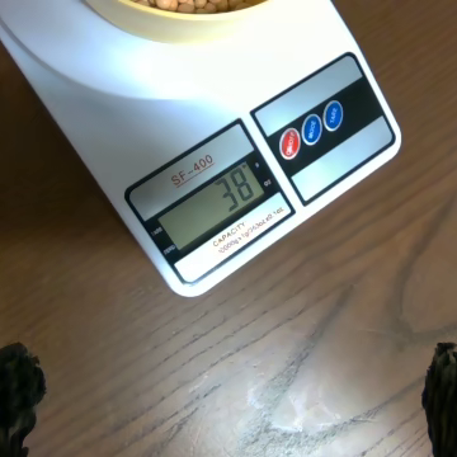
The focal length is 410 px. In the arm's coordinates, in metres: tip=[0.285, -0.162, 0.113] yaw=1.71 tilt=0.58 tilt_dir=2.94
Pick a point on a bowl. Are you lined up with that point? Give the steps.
Bowl: at (161, 26)
Where the gripper would land: (185, 315)
Error right in the image ≈ -0.017 m
Error up in the image ≈ 0.108 m
Image right, in the arm's axes = (cos(yaw), sin(yaw)) = (cos(1.71), sin(1.71)) = (-0.139, 0.990)
Image up, in the arm's axes = (-sin(yaw), cos(yaw)) = (-0.990, -0.139)
Move = error right × image right + error up × image up = -0.017 × (-0.139, 0.990) + 0.108 × (-0.990, -0.139) = (-0.105, -0.032) m
Goal = tip + move = (0.285, -0.162) + (-0.105, -0.032) = (0.180, -0.194) m
Length of the move = √((-0.105)² + (-0.032)²) = 0.110 m
Lined up (within 0.02 m)? 0.110 ≥ 0.02, so no
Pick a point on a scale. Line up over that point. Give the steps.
Scale: at (226, 131)
Where the gripper would land: (185, 315)
Error right in the image ≈ 0.016 m
Error up in the image ≈ 0.089 m
Image right, in the arm's axes = (cos(yaw), sin(yaw)) = (cos(1.71), sin(1.71)) = (-0.139, 0.990)
Image up, in the arm's axes = (-sin(yaw), cos(yaw)) = (-0.990, -0.139)
Move = error right × image right + error up × image up = 0.016 × (-0.139, 0.990) + 0.089 × (-0.990, -0.139) = (-0.090, 0.003) m
Goal = tip + move = (0.285, -0.162) + (-0.090, 0.003) = (0.195, -0.159) m
Length of the move = √((-0.090)² + 0.003²) = 0.090 m
Lined up already (within 0.02 m)? 0.090 ≥ 0.02, so no
